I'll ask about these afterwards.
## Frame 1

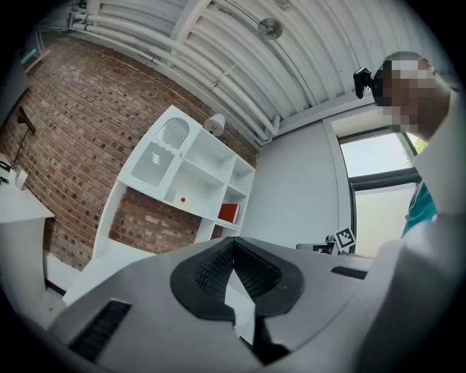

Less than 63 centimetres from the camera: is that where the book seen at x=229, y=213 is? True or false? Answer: false
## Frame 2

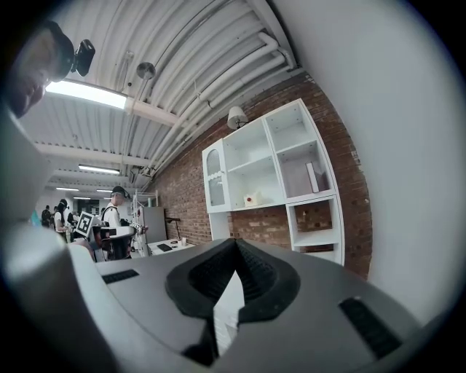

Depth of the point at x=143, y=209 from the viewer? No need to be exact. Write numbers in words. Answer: two hundred eight centimetres
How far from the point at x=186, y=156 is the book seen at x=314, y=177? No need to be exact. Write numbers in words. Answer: two hundred ten centimetres
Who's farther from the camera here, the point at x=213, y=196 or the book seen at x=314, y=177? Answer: the point at x=213, y=196
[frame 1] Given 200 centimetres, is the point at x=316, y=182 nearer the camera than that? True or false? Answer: true
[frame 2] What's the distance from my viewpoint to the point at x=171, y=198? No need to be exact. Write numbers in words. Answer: two hundred thirty-three centimetres
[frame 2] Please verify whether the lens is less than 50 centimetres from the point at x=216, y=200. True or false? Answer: false
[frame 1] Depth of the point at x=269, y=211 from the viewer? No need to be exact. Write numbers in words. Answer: one hundred twenty-one centimetres
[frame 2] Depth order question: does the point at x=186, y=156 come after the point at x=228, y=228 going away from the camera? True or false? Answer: true
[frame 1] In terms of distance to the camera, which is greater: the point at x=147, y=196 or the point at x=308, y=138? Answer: the point at x=308, y=138
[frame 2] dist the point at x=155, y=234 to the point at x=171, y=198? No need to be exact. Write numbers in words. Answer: ninety-six centimetres
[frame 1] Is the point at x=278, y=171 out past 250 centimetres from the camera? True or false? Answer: false
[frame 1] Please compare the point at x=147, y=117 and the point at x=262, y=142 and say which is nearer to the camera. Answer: the point at x=147, y=117
